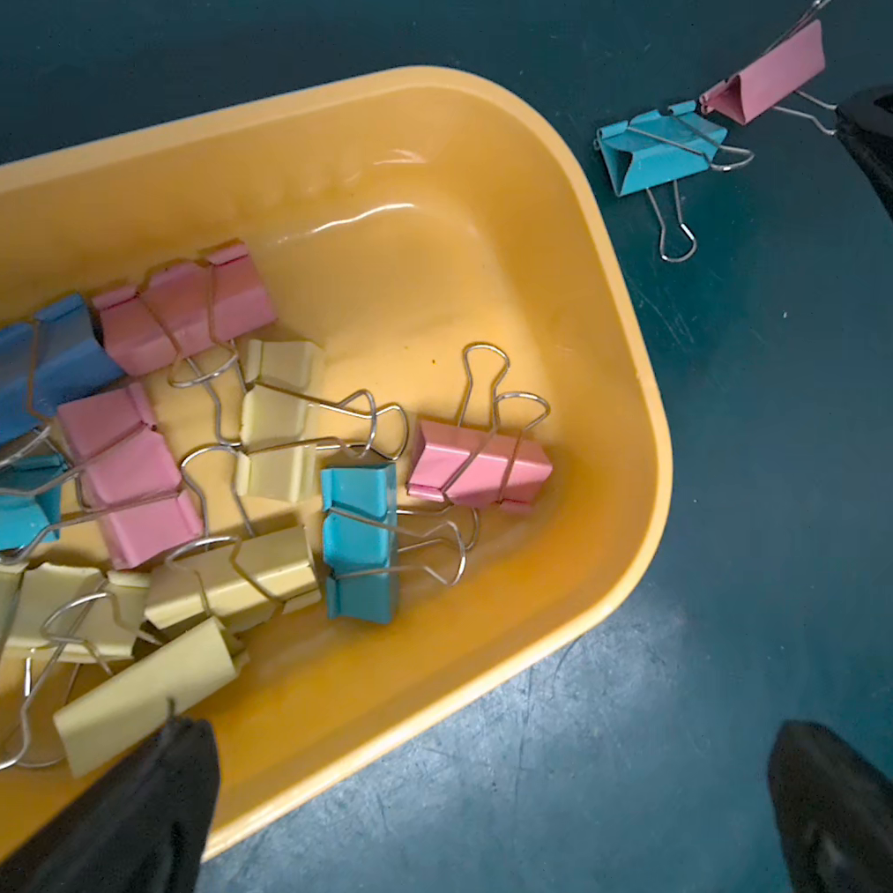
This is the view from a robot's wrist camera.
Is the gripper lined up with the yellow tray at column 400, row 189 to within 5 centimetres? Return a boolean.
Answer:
False
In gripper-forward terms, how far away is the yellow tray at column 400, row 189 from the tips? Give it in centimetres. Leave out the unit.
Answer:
16.7
